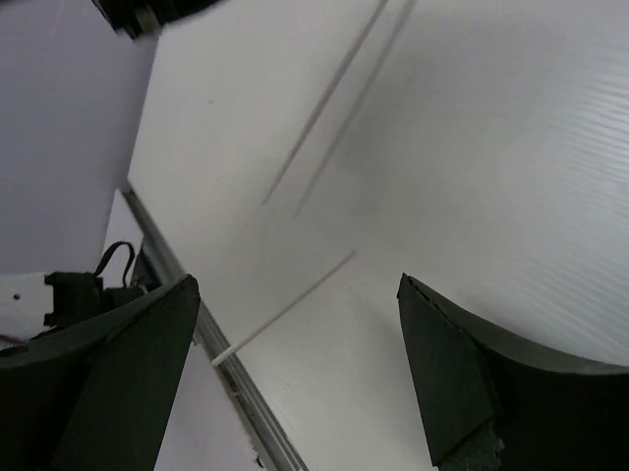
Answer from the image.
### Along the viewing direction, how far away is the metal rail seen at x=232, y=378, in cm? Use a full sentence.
The camera is separated from the metal rail seen at x=232, y=378 by 39.8 cm.

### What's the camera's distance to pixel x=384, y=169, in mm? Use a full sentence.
From where the picture was taken, pixel x=384, y=169 is about 267 mm away.

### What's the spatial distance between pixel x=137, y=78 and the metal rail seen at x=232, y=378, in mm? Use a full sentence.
A string stretched from pixel x=137, y=78 to the metal rail seen at x=232, y=378 would measure 556 mm.

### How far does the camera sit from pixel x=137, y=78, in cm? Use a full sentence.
Pixel x=137, y=78 sits 67.0 cm from the camera.

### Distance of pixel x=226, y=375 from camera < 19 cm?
nope

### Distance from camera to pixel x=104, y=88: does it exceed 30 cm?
yep

